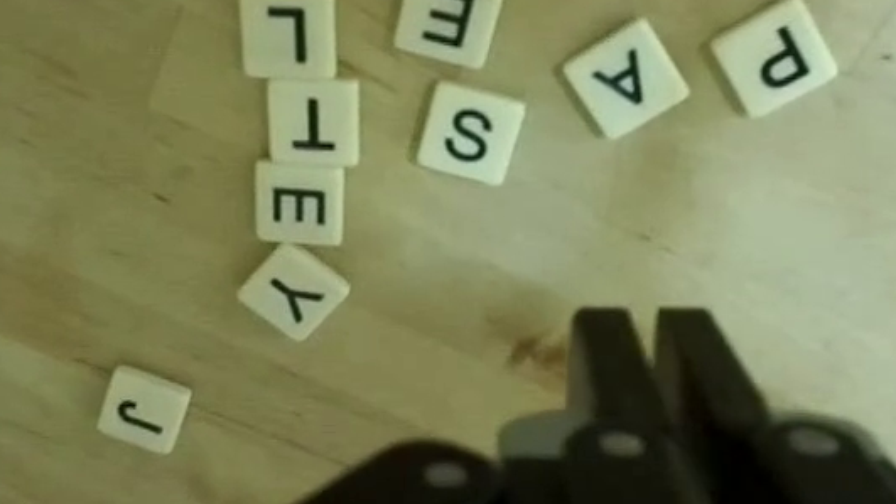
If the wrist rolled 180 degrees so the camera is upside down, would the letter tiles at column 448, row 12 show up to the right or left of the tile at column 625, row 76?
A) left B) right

B

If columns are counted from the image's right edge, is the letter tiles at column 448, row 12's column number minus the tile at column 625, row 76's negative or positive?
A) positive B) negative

A

